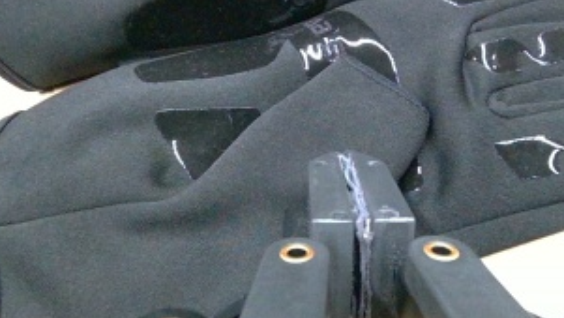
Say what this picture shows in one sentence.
A robot gripper is positioned over dark fabric gloves with shiny black patches, lying on a pale surface.
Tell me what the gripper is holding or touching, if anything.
Nothing clearly held; it's over dark glove fabric.
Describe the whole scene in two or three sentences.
Dark grey or black fabric gloves with glossy black patches fill most of the view, with glove fingers visible on the right. A dark gripper with two jaws close together and copper-coloured rings on its arms reaches in from the bottom. Small parts of a pale surface show at the left and right edges.
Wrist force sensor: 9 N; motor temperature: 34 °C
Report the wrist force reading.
The wrist force sensor reads 9 N.
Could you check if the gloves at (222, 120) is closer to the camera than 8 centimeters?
no
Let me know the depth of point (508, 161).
10.9 centimeters
